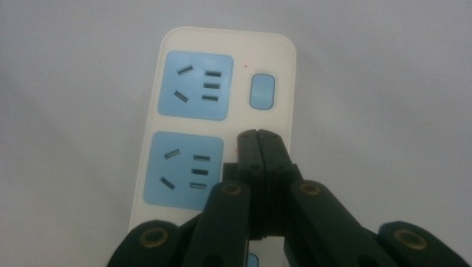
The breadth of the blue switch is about 1 centimeter.
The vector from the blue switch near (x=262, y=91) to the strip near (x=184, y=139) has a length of 4 centimeters.
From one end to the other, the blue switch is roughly 2 centimeters.
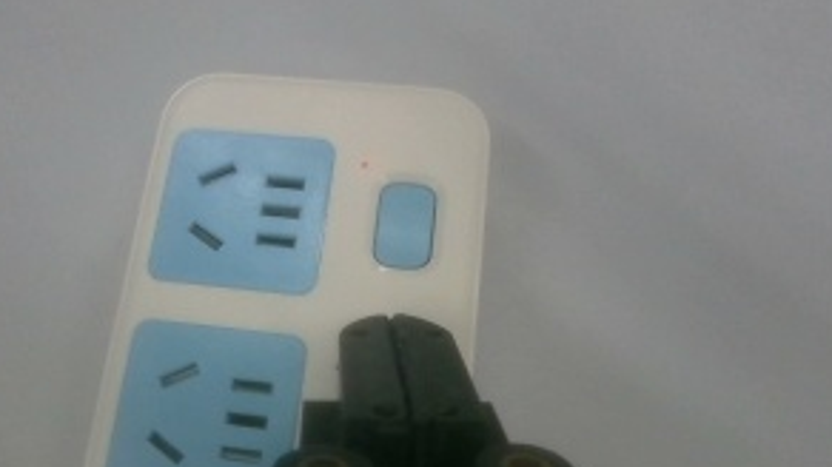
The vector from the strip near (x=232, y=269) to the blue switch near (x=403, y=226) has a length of 3 centimeters.
